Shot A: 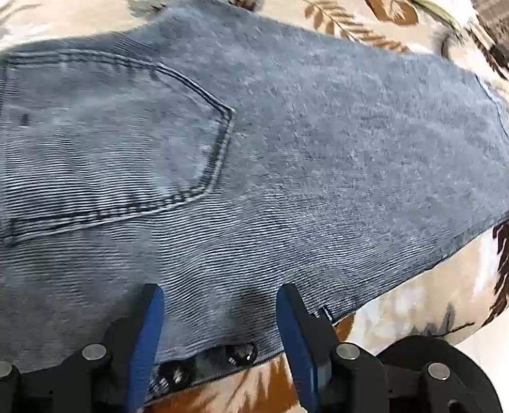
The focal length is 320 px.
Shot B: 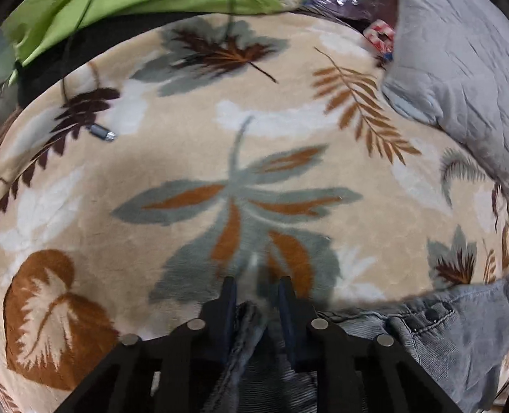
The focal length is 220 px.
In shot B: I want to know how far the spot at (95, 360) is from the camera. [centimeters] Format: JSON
{"result_cm": 8.6}

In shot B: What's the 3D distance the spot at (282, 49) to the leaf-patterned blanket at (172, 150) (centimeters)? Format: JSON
{"result_cm": 18.3}

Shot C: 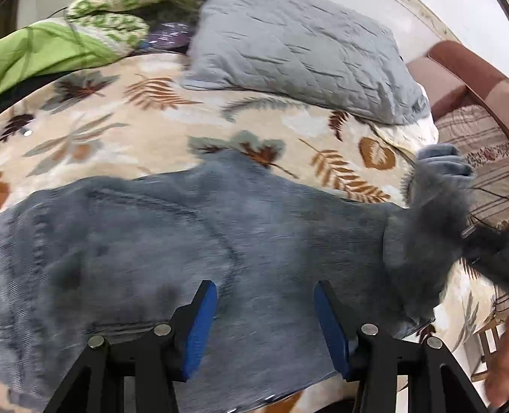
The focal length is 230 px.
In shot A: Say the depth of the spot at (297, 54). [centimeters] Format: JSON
{"result_cm": 22.2}

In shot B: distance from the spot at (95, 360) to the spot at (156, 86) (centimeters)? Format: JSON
{"result_cm": 22.7}

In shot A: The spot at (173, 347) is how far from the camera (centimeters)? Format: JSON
{"result_cm": 11.7}

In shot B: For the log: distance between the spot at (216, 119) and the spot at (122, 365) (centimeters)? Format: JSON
{"result_cm": 17.0}

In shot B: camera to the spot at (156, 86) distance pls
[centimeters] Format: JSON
{"result_cm": 16.8}

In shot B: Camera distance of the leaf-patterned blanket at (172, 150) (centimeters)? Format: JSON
{"result_cm": 15.0}

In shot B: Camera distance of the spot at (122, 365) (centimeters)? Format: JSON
{"result_cm": 4.8}

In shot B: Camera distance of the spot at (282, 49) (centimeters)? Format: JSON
{"result_cm": 20.8}

